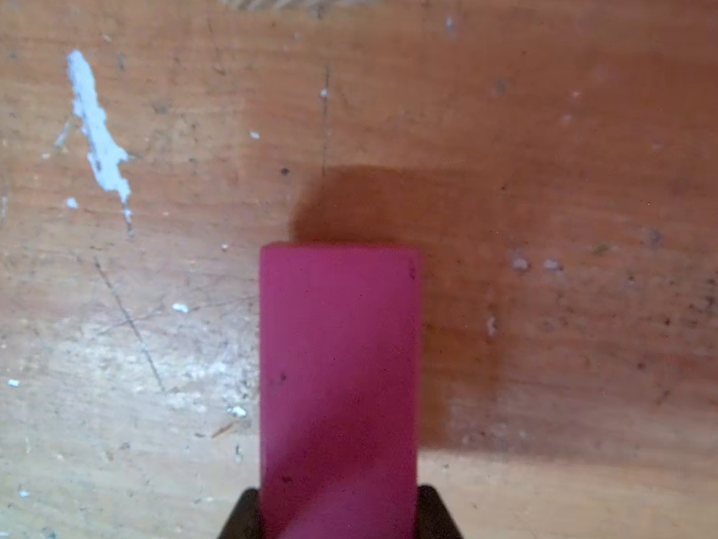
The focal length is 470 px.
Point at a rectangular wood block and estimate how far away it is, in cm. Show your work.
Pixel: (338, 312)
Endpoints: (261, 420), (415, 420)
Apparent size = 415 - 261 = 154 px
True size: about 2.6 cm
Distance from the camera = focal length * true size / apparent size = 470 * 2.6 / 154 = 7.9 cm
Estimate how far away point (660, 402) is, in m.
0.10
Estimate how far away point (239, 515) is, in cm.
8.4
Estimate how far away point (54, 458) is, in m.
0.12
